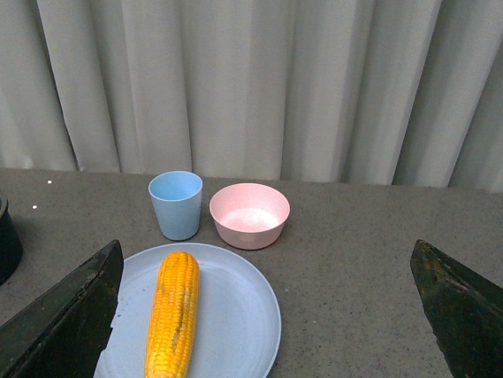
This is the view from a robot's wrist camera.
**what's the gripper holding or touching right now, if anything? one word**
Nothing

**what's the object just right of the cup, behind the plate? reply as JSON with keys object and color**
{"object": "bowl", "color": "pink"}

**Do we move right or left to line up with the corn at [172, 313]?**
Left

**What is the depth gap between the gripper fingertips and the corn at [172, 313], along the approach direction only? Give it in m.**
0.160 m

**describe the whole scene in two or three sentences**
A grey-brown tabletop holds a pale blue plate with a corn cob on it, plus a blue cup and a pink bowl behind the plate. A dark object is cut off at the left edge, and a light grey curtain hangs in the background. Dark gripper fingers come in from both sides.

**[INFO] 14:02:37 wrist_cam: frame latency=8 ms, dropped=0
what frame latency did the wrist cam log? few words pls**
8 ms

